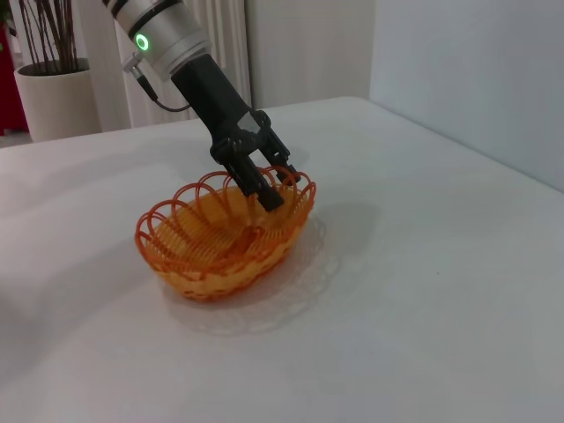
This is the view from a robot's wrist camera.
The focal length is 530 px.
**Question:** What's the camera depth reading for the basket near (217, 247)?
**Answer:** 0.45 m

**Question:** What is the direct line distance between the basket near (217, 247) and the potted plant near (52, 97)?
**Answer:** 1.53 m

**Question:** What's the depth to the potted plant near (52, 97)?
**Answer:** 1.75 m

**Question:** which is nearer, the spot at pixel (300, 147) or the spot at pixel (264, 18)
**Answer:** the spot at pixel (300, 147)

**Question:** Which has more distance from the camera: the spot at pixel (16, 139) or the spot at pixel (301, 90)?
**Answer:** the spot at pixel (16, 139)

